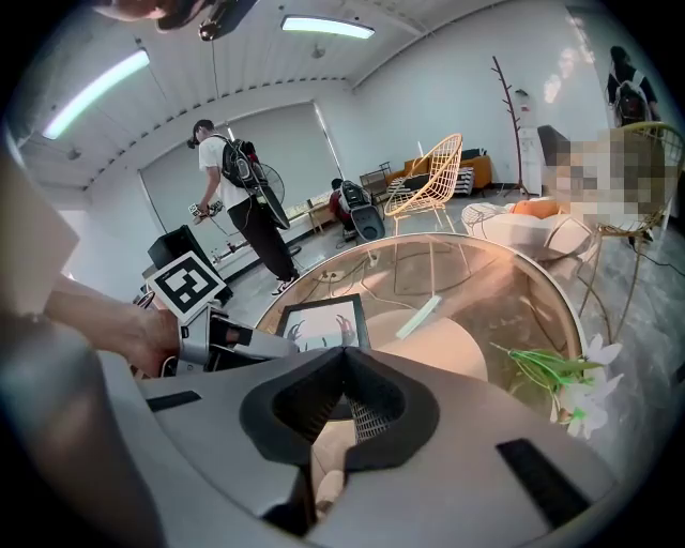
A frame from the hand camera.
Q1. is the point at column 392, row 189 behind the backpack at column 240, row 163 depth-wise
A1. Yep.

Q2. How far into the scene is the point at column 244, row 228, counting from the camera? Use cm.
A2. Around 111 cm.

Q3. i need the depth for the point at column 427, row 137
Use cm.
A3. Around 214 cm.

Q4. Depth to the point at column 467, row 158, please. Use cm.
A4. Around 179 cm.

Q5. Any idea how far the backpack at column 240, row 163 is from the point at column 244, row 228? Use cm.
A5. Around 48 cm.

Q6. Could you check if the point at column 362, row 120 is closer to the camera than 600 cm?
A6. Yep.

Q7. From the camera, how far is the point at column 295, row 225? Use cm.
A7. Around 272 cm.

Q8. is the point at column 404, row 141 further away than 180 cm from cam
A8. Yep.

